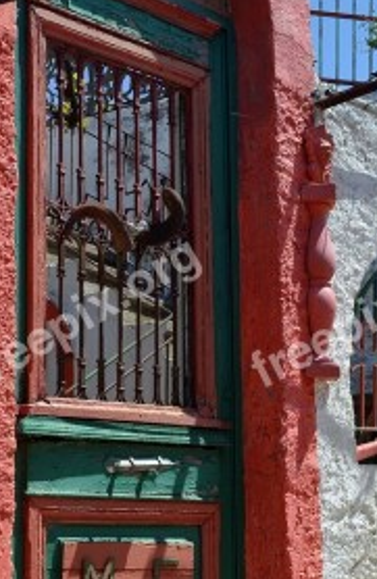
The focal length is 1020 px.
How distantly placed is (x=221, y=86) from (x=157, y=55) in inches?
16.3

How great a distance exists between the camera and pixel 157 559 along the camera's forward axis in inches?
160

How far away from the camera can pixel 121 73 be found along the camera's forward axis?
4.55 meters

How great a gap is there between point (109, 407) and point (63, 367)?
26 cm

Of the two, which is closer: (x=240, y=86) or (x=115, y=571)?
(x=115, y=571)

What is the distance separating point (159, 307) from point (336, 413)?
3.13 ft

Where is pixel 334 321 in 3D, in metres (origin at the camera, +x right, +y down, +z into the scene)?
(0.67, 0.15, 4.76)

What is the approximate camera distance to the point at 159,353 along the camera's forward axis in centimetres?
457

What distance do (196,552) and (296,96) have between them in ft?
7.09

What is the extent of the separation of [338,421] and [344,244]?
2.84 ft

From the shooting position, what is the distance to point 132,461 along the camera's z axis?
395 centimetres

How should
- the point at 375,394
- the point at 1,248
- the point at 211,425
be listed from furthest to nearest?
1. the point at 375,394
2. the point at 211,425
3. the point at 1,248

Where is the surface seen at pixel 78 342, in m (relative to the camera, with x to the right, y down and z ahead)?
(-0.45, 0.22, 4.15)

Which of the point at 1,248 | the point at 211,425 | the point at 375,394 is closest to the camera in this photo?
the point at 1,248

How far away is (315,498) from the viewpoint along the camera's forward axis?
14.7 ft

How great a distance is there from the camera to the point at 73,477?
12.6 ft

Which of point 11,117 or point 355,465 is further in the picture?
point 355,465

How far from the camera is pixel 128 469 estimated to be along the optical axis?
3.93 m

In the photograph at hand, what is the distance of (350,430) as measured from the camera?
478cm

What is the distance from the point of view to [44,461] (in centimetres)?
377

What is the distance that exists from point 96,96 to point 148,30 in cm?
44

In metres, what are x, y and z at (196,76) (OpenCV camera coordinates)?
(0.04, -0.97, 4.80)

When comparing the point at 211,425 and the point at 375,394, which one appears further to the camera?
the point at 375,394
